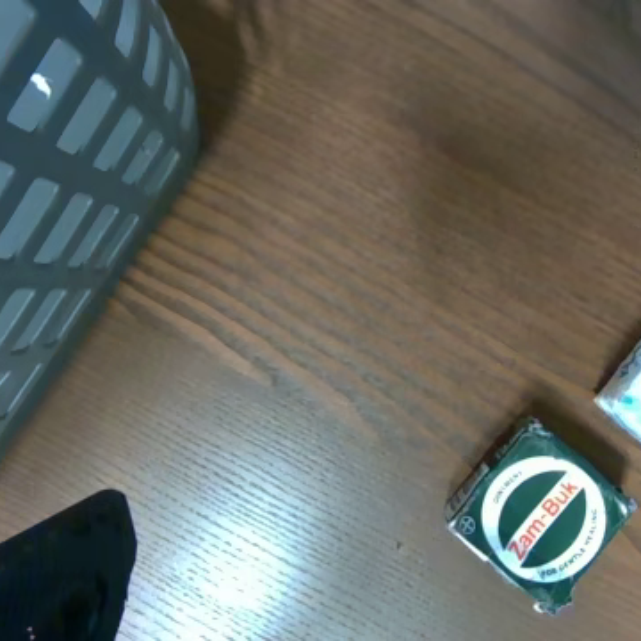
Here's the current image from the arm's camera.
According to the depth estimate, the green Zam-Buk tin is 10.3 inches from the camera.
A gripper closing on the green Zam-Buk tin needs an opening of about 2.6 inches.
